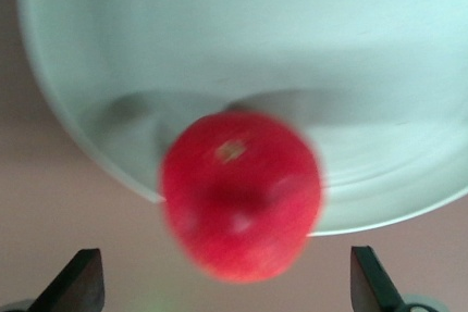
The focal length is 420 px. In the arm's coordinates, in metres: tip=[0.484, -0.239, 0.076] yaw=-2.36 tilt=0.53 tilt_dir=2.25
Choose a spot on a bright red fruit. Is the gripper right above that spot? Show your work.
Bright red fruit: at (243, 196)
Spot straight below the gripper: (228, 246)
Offset right in the picture: about 0.005 m
Offset up in the picture: about 0.018 m
Picture right, in the arm's axes = (cos(yaw), sin(yaw)) = (cos(-2.36), sin(-2.36)) = (-0.710, -0.704)
Picture up, in the arm's axes = (-sin(yaw), cos(yaw)) = (0.704, -0.710)
Move = offset right * picture right + offset up * picture up = 0.005 * (-0.710, -0.704) + 0.018 * (0.704, -0.710) = (0.009, -0.016) m
Goal = tip + move = (0.484, -0.239) + (0.009, -0.016) = (0.493, -0.255) m
Distance to move = sqrt(0.009^2 + (-0.016)^2) = 0.018 m
Lined up (within 0.02 m)? 0.018 < 0.02, so yes
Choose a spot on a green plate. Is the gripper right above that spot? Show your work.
Green plate: at (340, 4)
Spot straight below the gripper: (228, 246)
Offset right in the picture: about 0.044 m
Offset up in the picture: about 0.071 m
Picture right, in the arm's axes = (cos(yaw), sin(yaw)) = (cos(-2.36), sin(-2.36)) = (-0.710, -0.704)
Picture up, in the arm's axes = (-sin(yaw), cos(yaw)) = (0.704, -0.710)
Move = offset right * picture right + offset up * picture up = 0.044 * (-0.710, -0.704) + 0.071 * (0.704, -0.710) = (0.019, -0.081) m
Goal = tip + move = (0.484, -0.239) + (0.019, -0.081) = (0.503, -0.320) m
Distance to move = sqrt(0.019^2 + (-0.081)^2) = 0.083 m
Lined up (within 0.02 m)? 0.083 >= 0.02, so no
